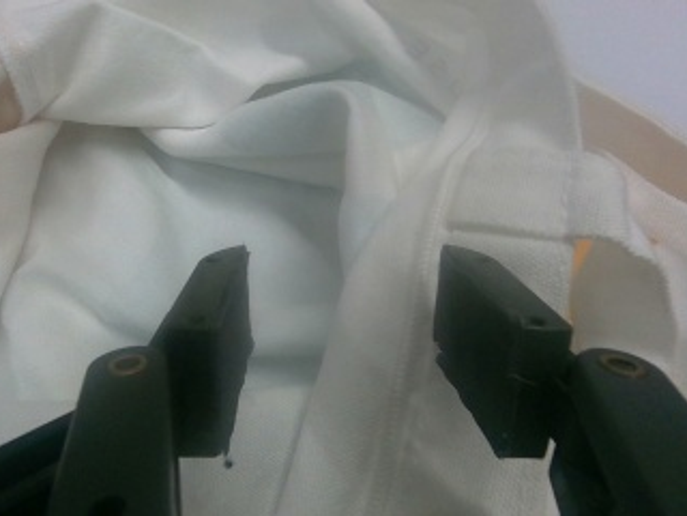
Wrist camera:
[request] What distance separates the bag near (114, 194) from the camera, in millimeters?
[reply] That's 187 millimeters.
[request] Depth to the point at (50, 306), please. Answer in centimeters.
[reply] The depth is 15.3 centimeters.
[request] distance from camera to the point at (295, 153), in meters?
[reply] Around 0.182 meters.
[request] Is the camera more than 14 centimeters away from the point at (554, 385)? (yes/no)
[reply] no
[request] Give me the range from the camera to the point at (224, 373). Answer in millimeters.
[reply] The camera is 75 millimeters from the point at (224, 373).
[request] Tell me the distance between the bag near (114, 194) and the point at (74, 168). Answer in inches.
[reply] 0.9 inches
